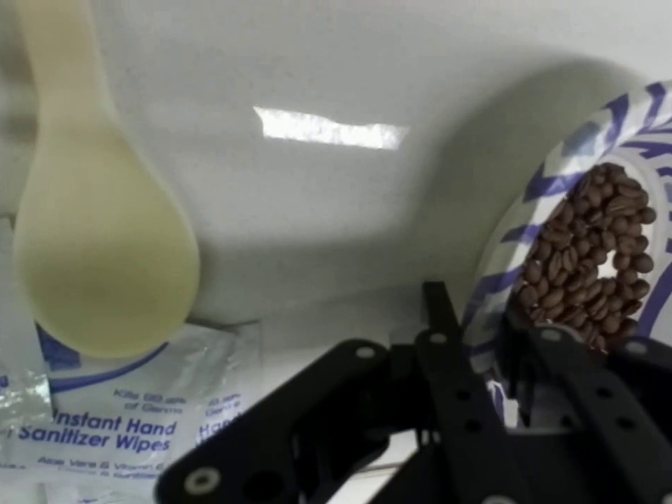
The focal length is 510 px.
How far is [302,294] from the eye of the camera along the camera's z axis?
0.498 feet

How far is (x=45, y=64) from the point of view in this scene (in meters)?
0.104

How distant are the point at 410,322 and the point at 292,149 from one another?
0.073m

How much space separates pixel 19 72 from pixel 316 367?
84 mm

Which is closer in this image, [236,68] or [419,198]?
[236,68]

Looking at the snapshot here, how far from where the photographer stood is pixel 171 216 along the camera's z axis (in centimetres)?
12.3

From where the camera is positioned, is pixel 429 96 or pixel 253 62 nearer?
pixel 253 62

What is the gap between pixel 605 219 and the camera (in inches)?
6.75

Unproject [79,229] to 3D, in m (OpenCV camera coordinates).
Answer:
(-0.054, -0.005, 0.113)

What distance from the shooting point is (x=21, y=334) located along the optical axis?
121 millimetres

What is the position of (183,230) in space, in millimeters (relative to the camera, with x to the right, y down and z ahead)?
(-36, -5, 124)

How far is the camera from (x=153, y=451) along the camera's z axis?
14.3cm

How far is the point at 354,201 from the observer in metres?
0.148

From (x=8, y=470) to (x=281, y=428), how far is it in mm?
80

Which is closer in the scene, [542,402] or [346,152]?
[542,402]

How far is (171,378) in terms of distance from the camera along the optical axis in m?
0.140

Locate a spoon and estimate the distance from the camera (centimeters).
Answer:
(103, 259), 11.7 centimeters

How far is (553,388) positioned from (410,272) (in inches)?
2.63
